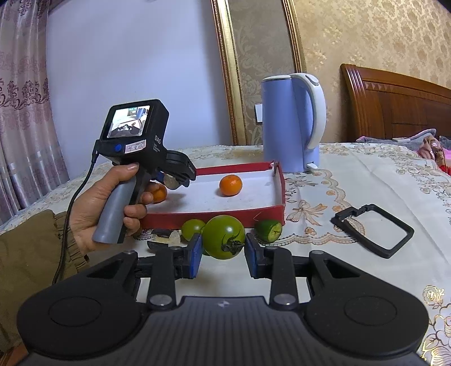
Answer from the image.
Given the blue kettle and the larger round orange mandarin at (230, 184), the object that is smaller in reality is the larger round orange mandarin.
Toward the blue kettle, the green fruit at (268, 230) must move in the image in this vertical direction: up.
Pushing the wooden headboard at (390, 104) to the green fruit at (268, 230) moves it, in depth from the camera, closer
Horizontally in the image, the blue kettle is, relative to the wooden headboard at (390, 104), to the left.
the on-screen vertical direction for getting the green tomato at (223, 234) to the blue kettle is up
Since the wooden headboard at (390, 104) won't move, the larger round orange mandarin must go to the right in the image to meet it.
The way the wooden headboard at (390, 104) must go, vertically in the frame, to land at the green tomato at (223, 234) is down.
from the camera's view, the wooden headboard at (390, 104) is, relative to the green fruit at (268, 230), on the right.
